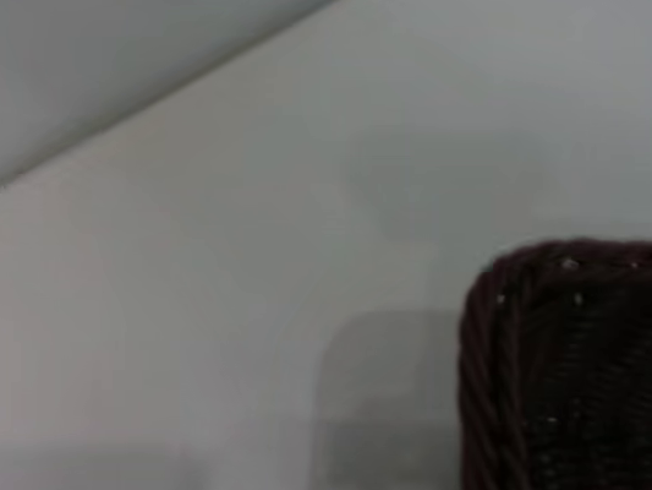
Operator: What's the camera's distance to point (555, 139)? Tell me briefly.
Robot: 14.8 inches, roughly.
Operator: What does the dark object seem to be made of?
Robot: It seems to be woven from wicker or a similar cord-like material.
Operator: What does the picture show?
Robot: It shows the corner of a dark woven basket on a plain whitish surface, in a slightly blurry view.
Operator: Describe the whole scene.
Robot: A plain, pale surface fills most of the view, with a dark brown woven basket partly visible at the lower right. Soft shadows fall on the surface beside the basket. A diagonal edge crosses the upper left corner, with another greyish area beyond it.
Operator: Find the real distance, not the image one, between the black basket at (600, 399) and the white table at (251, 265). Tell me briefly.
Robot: Roughly 6.2 inches.
